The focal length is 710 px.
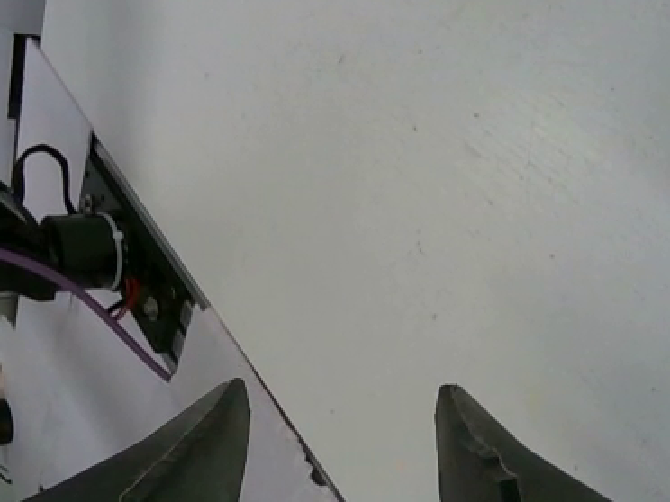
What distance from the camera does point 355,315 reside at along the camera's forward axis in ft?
1.248

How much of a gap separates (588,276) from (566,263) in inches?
0.42

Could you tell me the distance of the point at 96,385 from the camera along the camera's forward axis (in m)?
0.715

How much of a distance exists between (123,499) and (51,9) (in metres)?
0.742

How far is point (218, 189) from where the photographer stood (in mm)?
489

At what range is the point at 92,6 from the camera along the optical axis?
64.5 cm

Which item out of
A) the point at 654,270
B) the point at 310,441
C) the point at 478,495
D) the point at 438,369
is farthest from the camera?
the point at 310,441

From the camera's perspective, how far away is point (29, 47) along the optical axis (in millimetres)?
771

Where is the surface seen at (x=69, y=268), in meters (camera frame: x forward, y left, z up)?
(0.562, 0.207, -0.015)

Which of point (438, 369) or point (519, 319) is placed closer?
point (519, 319)

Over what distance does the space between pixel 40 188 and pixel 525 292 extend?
2.093 ft

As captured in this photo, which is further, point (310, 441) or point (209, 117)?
point (209, 117)

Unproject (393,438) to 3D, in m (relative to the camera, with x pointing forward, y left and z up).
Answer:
(0.361, -0.031, -0.098)

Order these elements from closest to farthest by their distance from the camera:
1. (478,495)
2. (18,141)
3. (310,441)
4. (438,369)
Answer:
1. (478,495)
2. (438,369)
3. (310,441)
4. (18,141)

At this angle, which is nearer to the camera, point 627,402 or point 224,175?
point 627,402

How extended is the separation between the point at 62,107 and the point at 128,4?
17.6 centimetres

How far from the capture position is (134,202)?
59.9 centimetres

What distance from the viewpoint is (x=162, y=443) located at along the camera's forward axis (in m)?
0.105

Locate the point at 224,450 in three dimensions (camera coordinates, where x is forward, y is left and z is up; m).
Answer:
(0.125, 0.020, -0.036)

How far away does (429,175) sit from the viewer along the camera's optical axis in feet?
1.094

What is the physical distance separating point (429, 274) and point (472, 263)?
28 millimetres

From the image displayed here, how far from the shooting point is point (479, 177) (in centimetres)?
31.0

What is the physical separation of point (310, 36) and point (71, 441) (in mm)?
594
